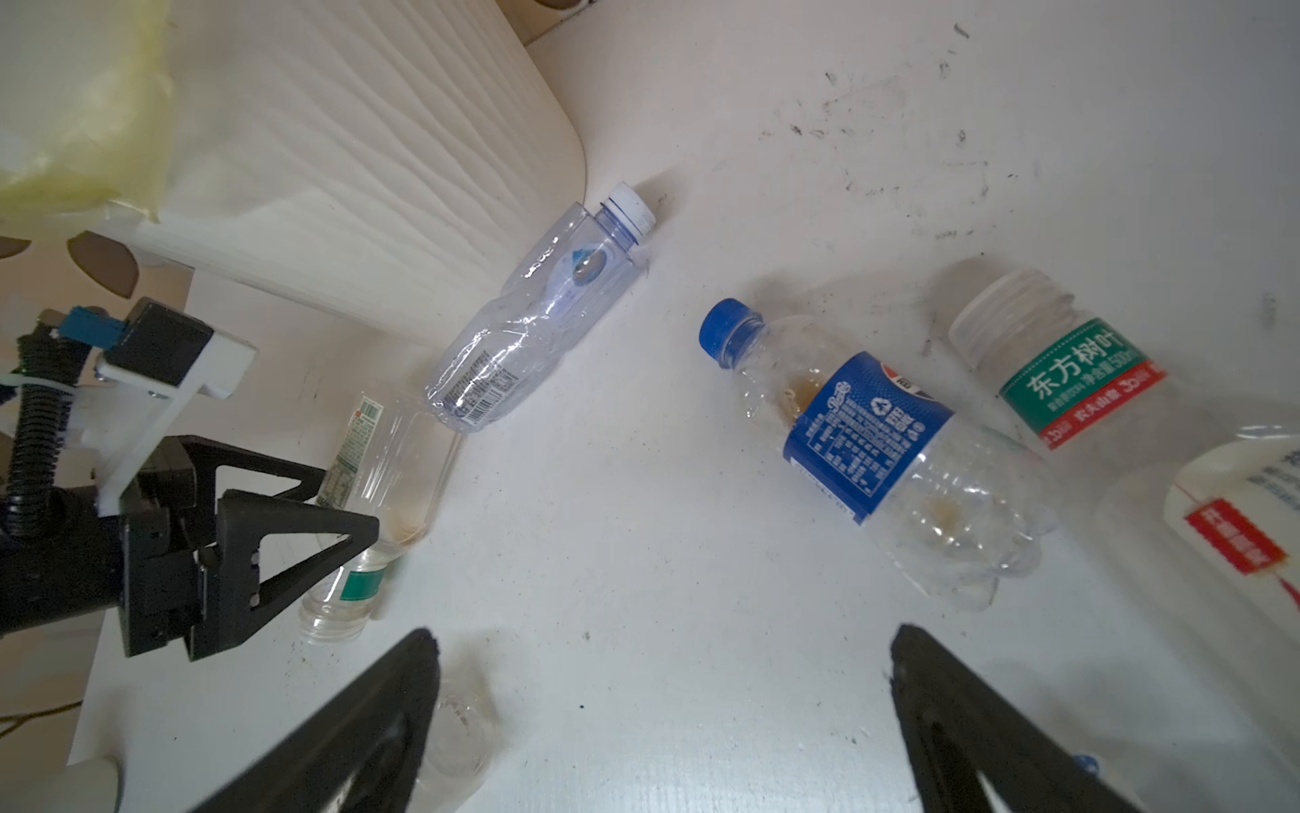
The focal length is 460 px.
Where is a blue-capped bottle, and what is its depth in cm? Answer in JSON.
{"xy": [955, 492], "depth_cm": 15.9}
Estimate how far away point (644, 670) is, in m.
0.245
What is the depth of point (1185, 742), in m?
0.161
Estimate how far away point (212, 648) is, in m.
0.226
